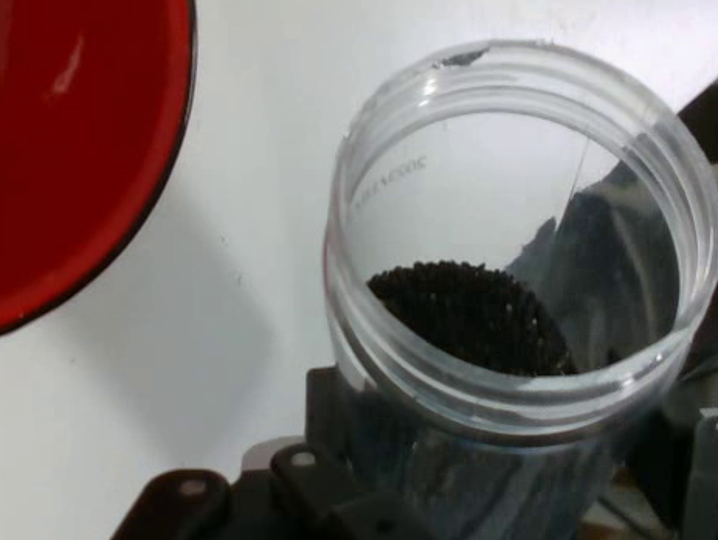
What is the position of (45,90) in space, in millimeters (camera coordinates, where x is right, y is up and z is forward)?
(-85, 48, 254)

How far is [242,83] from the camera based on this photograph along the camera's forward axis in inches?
13.32

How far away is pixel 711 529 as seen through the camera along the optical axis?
11.4 centimetres

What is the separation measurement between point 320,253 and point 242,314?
47 mm

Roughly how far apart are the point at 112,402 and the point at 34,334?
0.121ft

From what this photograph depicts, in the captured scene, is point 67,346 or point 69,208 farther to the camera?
point 67,346

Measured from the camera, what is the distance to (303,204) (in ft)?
1.199

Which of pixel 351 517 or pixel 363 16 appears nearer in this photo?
pixel 351 517

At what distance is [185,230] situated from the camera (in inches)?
12.70

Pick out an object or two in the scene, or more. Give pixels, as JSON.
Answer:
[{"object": "dark grains", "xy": [470, 315]}]

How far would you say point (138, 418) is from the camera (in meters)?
0.312

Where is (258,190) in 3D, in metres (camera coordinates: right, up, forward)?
(-0.037, 0.030, 0.347)

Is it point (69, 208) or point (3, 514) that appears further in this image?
point (3, 514)

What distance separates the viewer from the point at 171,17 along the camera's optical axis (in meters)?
0.242

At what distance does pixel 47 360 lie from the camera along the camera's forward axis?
0.285m

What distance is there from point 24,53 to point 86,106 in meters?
0.024

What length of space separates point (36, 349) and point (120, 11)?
105 millimetres

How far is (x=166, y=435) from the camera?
321 millimetres
